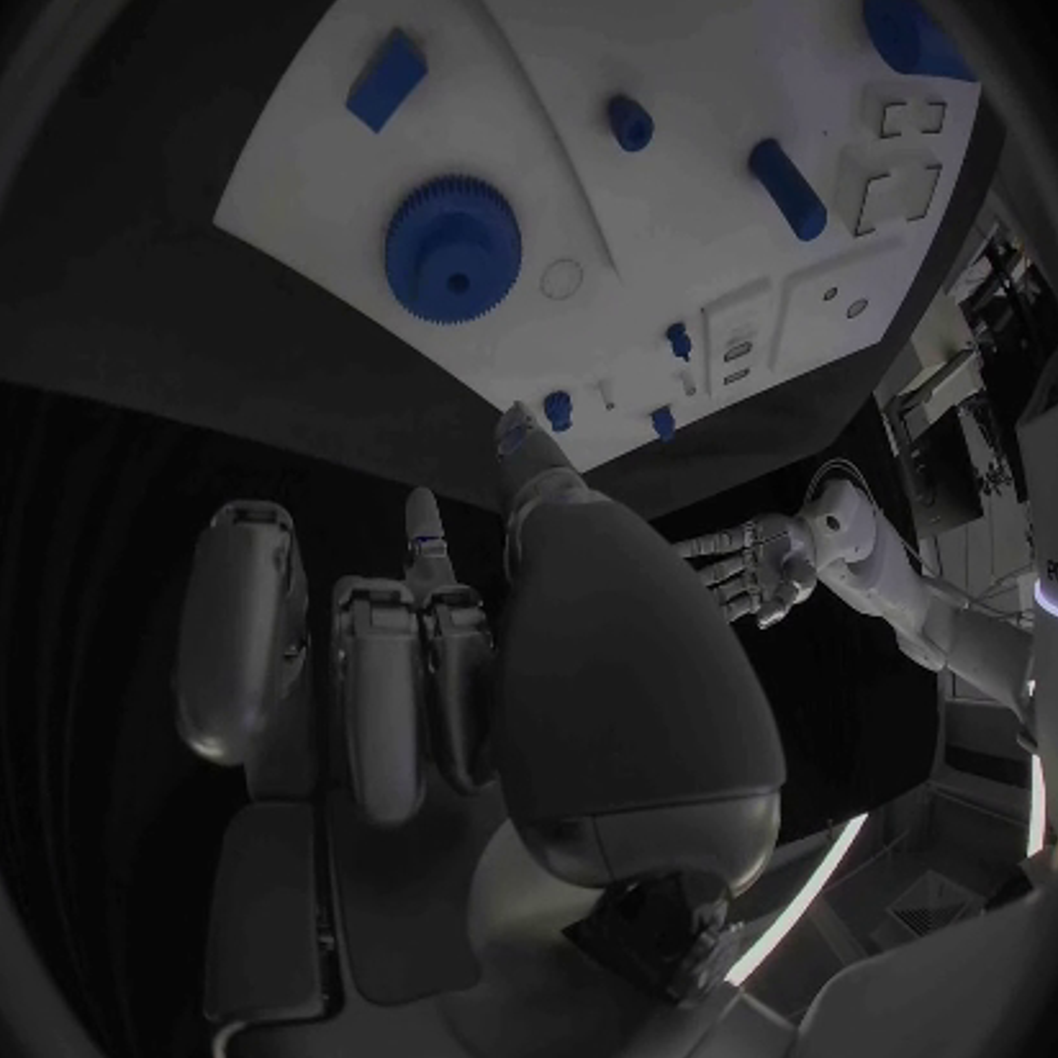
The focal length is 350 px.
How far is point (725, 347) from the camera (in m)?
0.22
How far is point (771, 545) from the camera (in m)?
0.34
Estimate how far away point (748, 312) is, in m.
0.18
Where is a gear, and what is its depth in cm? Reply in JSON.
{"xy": [450, 245], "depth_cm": 11.5}
